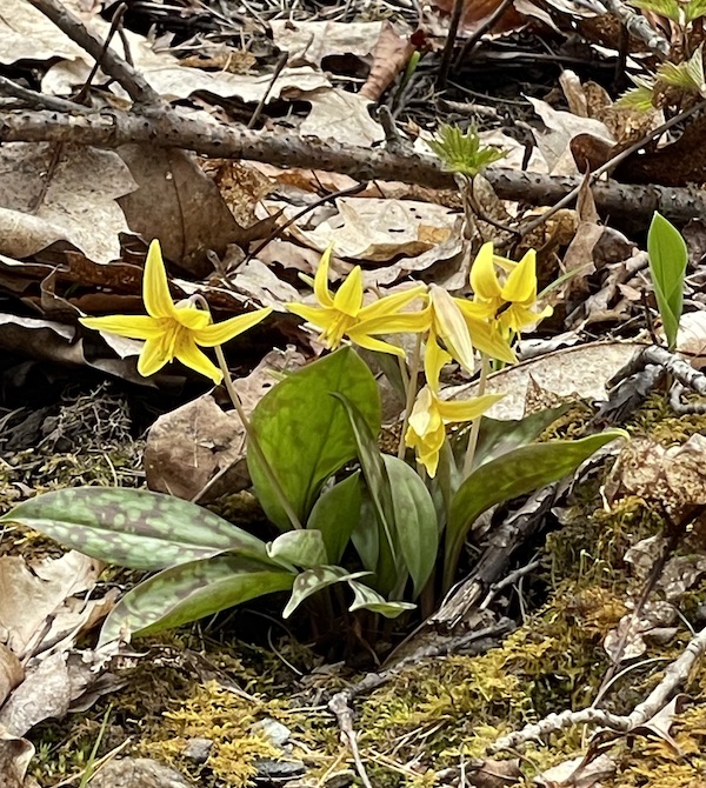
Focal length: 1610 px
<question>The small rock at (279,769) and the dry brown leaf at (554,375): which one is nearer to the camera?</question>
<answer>the small rock</answer>
